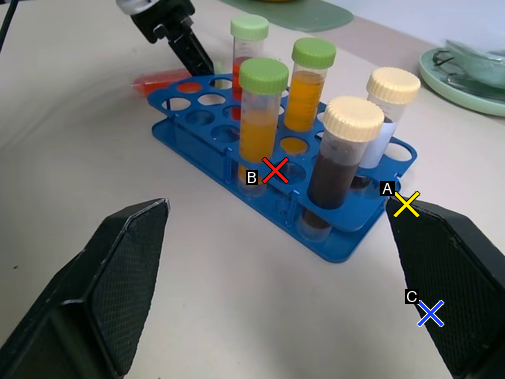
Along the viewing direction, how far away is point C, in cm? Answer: 7.5 cm
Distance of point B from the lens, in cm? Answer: 25.3 cm
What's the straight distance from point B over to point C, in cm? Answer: 18.5 cm
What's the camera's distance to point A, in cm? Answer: 8.7 cm
